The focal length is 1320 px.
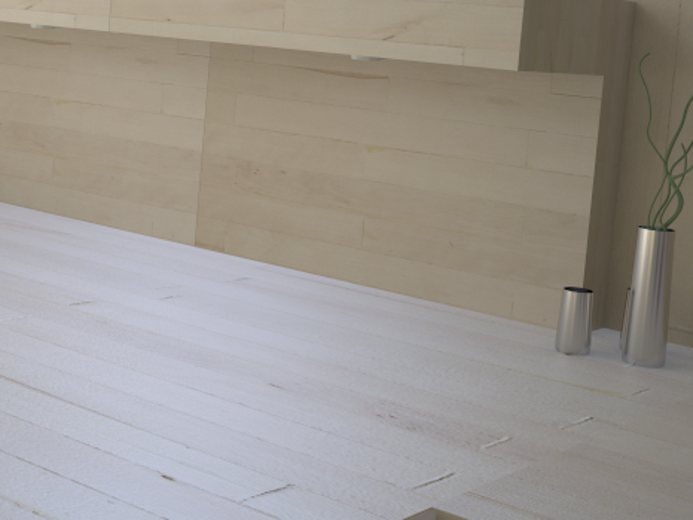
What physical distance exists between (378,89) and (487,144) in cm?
35

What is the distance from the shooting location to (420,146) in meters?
3.29

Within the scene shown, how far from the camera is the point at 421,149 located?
3.29 meters

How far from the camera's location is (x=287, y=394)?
237 centimetres

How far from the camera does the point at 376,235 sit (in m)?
3.39

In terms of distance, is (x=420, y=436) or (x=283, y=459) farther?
(x=420, y=436)

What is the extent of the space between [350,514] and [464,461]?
0.33 m

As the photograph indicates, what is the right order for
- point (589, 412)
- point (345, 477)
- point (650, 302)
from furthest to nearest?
point (650, 302) > point (589, 412) > point (345, 477)

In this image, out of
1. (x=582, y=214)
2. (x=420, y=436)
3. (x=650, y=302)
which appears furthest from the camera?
(x=582, y=214)

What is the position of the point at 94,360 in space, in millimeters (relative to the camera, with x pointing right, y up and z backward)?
(-469, -185, -2469)

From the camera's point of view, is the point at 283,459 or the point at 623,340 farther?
the point at 623,340

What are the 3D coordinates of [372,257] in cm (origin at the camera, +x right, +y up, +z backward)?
(7, 1, -341)

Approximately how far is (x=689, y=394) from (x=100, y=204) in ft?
6.58

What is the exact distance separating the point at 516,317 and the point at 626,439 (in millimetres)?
892

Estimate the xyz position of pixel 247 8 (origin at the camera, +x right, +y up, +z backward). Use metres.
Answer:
(-0.23, 0.60, -3.07)

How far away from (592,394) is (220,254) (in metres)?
1.41

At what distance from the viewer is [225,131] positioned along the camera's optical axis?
12.0 ft

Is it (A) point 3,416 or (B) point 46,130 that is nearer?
(A) point 3,416

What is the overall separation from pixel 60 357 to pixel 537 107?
1282 mm

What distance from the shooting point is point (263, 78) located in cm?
357

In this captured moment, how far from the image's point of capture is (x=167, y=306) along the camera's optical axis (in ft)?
9.75

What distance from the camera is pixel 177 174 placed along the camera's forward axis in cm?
379

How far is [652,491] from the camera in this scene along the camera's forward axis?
2047 millimetres
